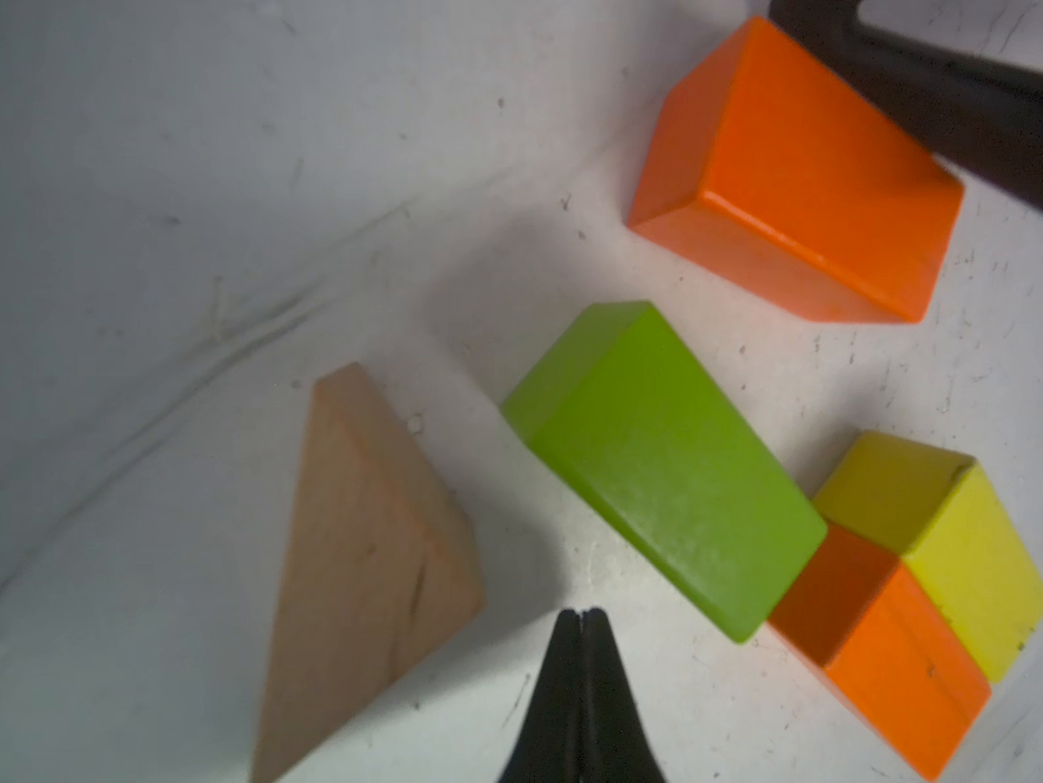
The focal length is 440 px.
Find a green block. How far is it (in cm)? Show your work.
Position in the image: (619, 409)
Opposite edges: (615, 528), (732, 404)
Size in the image = √((732 - 615)² + (528 - 404)²) = 170 px
Real size ≈ 2.9 cm
Depth = focal length × real size / size in the image = 440 × 2.9 / 170 = 7.5 cm
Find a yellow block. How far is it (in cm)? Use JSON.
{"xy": [906, 493], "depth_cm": 10.9}
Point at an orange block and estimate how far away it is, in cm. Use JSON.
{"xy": [789, 191], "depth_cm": 7.7}
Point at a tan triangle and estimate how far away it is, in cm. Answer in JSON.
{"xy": [381, 591], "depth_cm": 6.3}
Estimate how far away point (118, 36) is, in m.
0.068
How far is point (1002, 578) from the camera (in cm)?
11.3
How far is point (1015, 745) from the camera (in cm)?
18.6
